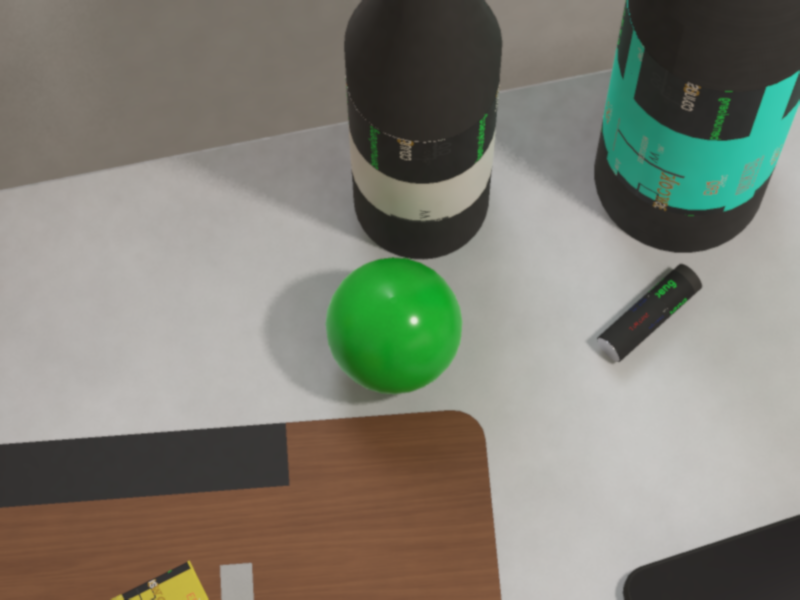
| closest between the ball near x=394, y=325 and the spot at pixel x=344, y=111 | the ball near x=394, y=325 |
| farther from viewpoint the spot at pixel x=584, y=203 vs the spot at pixel x=766, y=86 | the spot at pixel x=584, y=203 |
| the ball near x=394, y=325 → the battery near x=649, y=312 length | 11.7 cm |
| the battery near x=649, y=312 camera depth | 86.0 cm |
| range to the spot at pixel x=251, y=478 | 84.7 cm |
| the spot at pixel x=489, y=51 range from camera | 75.5 cm |
| the spot at pixel x=360, y=307 camera distance | 81.9 cm |
